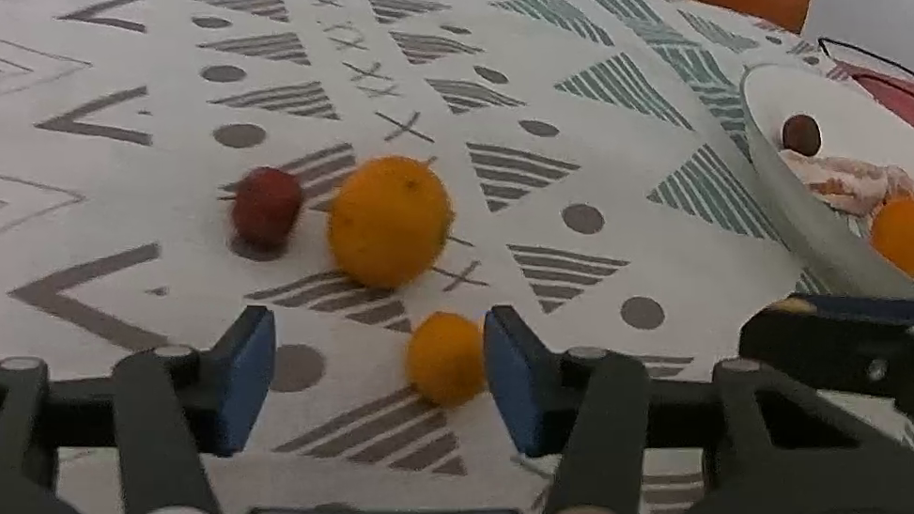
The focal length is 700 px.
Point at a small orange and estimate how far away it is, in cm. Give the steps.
Location: (447, 358)
Edges: (441, 311), (446, 408)
Span in the image = √((446 − 441)² + (408 − 311)²) = 97 px
True span ≈ 2.6 cm
Depth = focal length × true span ÷ span in the image = 700 × 2.6 ÷ 97 = 18.8 cm
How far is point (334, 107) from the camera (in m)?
0.274
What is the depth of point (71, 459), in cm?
14.2
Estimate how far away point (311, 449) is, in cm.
16.3
